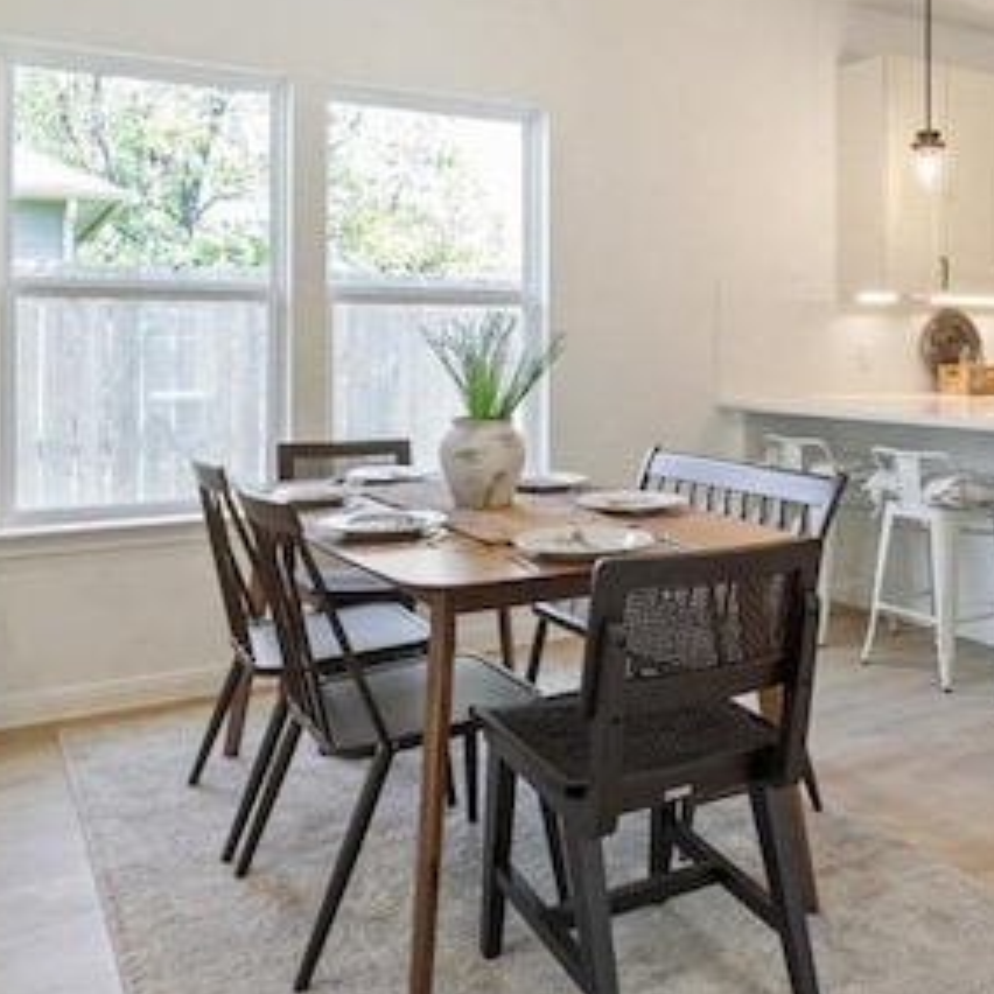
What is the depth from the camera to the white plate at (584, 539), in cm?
215.5
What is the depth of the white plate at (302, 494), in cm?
274.4
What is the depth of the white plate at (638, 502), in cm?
265.6
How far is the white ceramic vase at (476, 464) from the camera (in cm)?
261.5
